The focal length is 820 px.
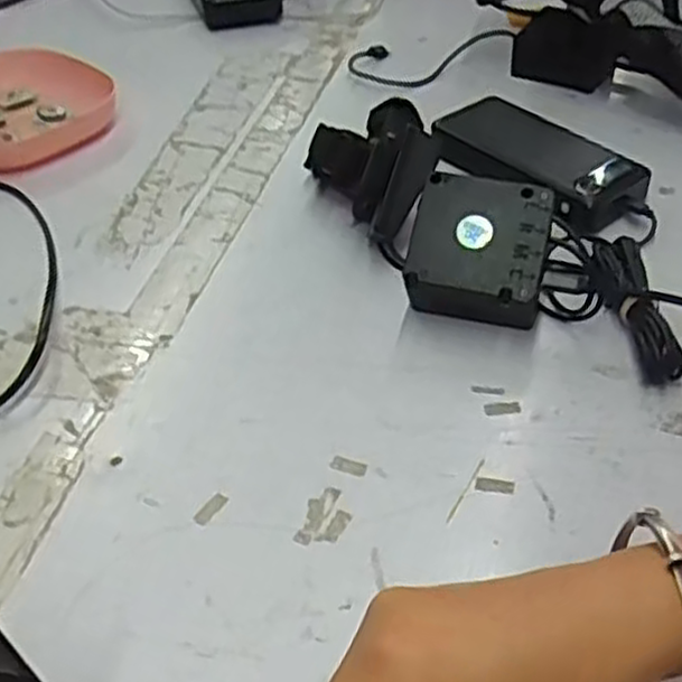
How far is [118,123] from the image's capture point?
0.698 meters

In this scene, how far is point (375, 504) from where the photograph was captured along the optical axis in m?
0.401

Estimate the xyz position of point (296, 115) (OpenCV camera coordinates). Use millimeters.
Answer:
(-33, -180, 708)

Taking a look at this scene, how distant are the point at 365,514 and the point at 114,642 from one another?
124 mm

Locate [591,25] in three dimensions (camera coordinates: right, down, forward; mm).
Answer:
(209, -259, 691)

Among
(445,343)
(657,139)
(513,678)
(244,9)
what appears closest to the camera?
(513,678)

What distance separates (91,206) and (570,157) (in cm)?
34.0

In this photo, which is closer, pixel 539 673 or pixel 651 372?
pixel 539 673

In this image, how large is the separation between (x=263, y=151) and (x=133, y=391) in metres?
0.265

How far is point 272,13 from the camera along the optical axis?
846 mm

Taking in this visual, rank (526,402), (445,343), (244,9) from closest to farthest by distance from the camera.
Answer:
(526,402)
(445,343)
(244,9)

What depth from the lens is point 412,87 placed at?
29.26 inches

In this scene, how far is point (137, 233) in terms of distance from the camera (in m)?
0.593

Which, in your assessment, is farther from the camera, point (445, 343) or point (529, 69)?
point (529, 69)

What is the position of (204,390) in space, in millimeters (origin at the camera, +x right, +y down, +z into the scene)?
(-75, 29, 474)

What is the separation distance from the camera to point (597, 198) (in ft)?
1.800

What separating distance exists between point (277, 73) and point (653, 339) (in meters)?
0.452

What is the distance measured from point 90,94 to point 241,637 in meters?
0.499

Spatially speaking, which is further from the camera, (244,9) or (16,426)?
(244,9)

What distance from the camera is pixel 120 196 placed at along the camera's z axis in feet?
2.059

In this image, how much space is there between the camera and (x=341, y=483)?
415mm

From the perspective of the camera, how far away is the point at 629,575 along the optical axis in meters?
0.253

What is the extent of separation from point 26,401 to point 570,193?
361mm
